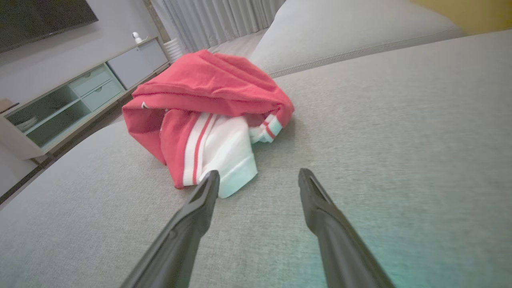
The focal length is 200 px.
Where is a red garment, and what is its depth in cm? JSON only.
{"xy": [212, 83], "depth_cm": 17.7}
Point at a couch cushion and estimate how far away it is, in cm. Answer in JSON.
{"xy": [324, 32], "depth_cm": 52.9}
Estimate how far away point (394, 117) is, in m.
0.17
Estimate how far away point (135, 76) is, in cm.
216.4
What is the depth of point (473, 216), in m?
0.10
